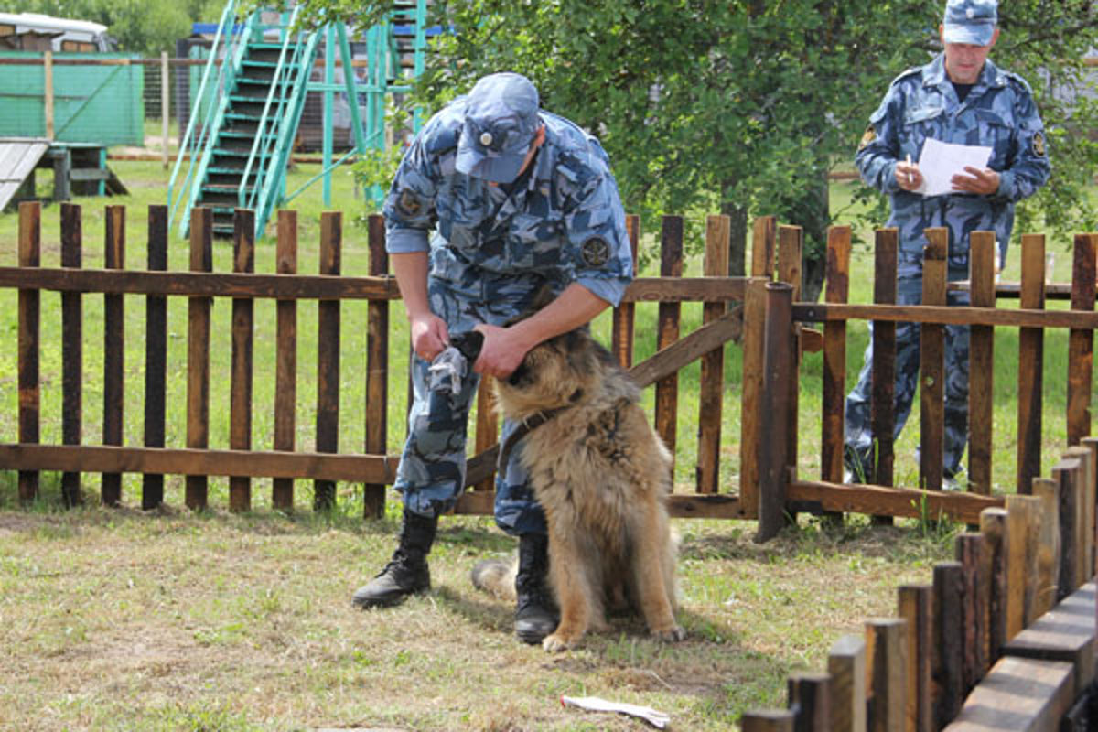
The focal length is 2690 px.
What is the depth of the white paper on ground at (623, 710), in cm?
738.7
